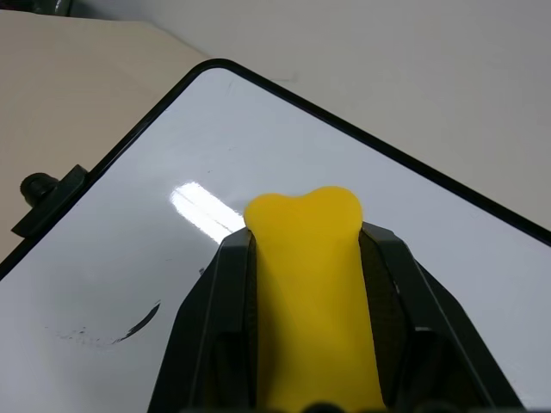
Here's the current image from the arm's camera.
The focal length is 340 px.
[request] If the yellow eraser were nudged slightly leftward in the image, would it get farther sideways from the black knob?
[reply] no
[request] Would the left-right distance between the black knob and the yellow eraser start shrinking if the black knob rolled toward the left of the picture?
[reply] no
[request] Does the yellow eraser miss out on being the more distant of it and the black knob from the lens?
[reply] yes
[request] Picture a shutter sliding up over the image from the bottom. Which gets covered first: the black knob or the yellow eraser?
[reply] the yellow eraser
